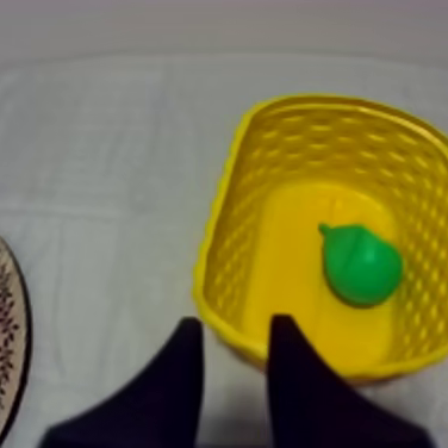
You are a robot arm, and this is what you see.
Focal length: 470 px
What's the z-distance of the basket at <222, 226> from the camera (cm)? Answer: 31.7 centimetres, roughly.
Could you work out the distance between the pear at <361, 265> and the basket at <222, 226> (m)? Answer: ~0.105 metres
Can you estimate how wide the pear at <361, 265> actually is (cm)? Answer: The pear at <361, 265>: about 6.1 centimetres.
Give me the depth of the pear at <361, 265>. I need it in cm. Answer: Roughly 33.3 centimetres from the viewpoint.
